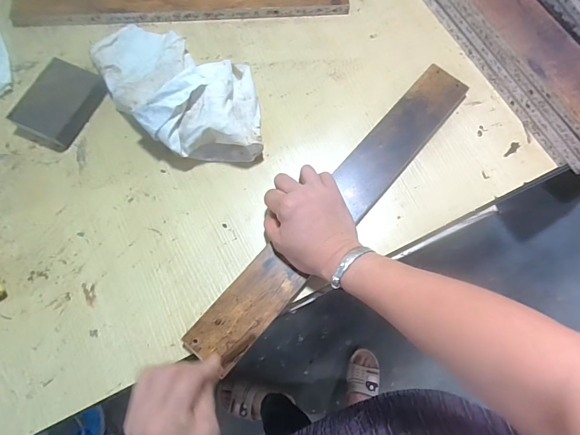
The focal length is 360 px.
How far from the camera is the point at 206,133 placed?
41.6cm

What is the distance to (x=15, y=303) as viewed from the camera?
0.415 metres

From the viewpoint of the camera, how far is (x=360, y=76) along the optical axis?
490 mm

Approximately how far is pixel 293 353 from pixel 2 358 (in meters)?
0.918

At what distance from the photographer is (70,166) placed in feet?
1.524

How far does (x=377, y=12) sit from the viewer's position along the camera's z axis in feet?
1.704

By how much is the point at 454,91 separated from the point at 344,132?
0.522 feet

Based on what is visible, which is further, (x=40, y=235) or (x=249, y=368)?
(x=249, y=368)

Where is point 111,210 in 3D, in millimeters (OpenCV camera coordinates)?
(-210, -8, 445)

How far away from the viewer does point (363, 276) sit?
0.323 metres

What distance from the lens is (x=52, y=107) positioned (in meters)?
0.462

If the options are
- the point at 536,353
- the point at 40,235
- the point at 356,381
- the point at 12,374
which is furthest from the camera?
the point at 356,381

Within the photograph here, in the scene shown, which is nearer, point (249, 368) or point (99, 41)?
point (99, 41)

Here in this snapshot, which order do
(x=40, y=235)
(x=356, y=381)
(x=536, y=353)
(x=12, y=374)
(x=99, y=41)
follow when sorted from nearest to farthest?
(x=536, y=353) < (x=12, y=374) < (x=40, y=235) < (x=99, y=41) < (x=356, y=381)

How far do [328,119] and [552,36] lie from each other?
0.291 meters

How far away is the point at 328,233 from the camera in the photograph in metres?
0.371

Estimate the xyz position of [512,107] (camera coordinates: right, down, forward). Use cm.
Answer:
(30.2, -14.9, 46.1)

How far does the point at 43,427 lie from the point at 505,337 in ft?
1.441

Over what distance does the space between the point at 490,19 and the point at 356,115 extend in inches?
8.11

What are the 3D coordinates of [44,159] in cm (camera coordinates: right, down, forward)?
(-29.7, -7.1, 46.5)

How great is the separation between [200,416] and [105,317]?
0.529 feet

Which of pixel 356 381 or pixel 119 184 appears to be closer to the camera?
pixel 119 184

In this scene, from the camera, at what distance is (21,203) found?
451 millimetres
